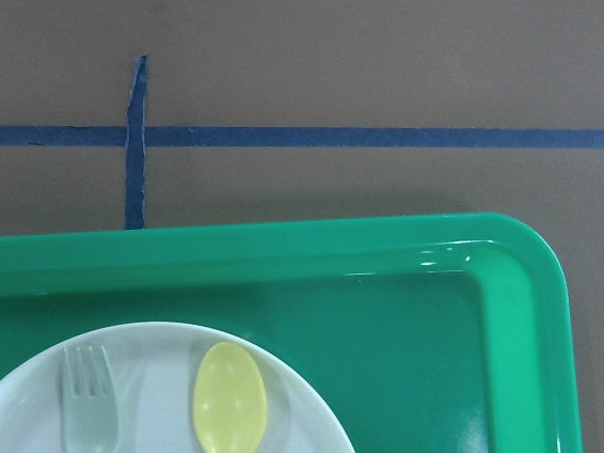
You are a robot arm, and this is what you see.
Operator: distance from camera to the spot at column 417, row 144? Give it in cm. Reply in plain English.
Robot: I'd estimate 25.2 cm.
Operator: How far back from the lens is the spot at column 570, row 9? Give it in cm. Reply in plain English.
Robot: Approximately 26.7 cm.
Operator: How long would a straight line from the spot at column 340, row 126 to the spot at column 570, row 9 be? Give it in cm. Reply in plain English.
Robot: approx 13.9 cm
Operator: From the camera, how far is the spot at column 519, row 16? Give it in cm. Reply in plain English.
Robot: I'd estimate 26.4 cm.
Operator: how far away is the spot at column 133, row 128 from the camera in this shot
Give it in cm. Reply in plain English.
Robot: Close to 23.8 cm.
